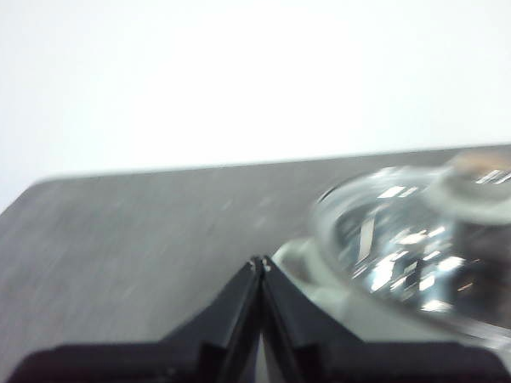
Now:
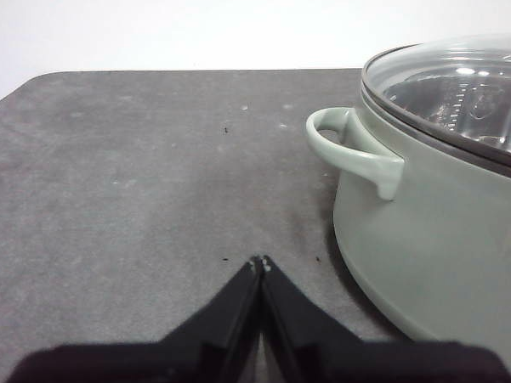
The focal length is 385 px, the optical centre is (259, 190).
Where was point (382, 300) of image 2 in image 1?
out of view
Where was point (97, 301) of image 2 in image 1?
out of view
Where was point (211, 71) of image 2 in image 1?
[195, 168]
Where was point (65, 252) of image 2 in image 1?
hidden
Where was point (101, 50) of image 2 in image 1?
[95, 157]
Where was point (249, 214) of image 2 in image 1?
hidden
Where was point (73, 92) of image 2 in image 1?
[70, 199]
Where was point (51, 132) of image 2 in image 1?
[51, 244]
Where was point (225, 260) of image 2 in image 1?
hidden
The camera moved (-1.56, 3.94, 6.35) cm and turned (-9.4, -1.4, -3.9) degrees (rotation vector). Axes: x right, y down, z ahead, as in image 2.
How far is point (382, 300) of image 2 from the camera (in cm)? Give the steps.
Match in image 1: out of view, so can't triangulate
Estimated depth ≈ 23.5 cm
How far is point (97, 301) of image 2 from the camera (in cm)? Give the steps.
Match in image 1: out of view, so can't triangulate
Estimated depth ≈ 26.9 cm
